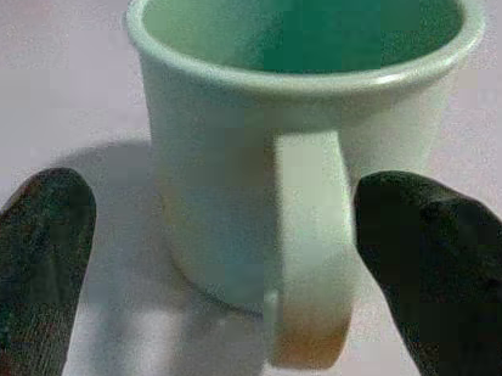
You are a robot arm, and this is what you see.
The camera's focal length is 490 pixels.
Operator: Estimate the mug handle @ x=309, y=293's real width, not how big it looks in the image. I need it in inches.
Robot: Something like 0.5 in.
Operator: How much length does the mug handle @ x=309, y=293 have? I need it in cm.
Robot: Looks like 4.4 cm.
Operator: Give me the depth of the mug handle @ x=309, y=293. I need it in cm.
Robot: Depth: 8.0 cm.
